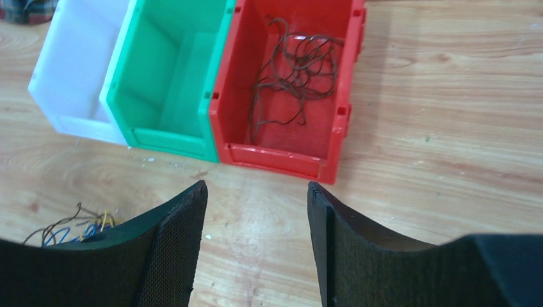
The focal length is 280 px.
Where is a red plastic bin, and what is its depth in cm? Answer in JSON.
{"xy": [306, 145], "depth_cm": 29.9}
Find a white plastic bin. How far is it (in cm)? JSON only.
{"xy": [66, 81], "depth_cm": 35.2}
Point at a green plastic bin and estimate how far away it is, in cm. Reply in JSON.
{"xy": [157, 92], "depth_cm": 34.2}
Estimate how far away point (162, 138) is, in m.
0.300
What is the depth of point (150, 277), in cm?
7.6
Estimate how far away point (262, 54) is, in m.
0.323
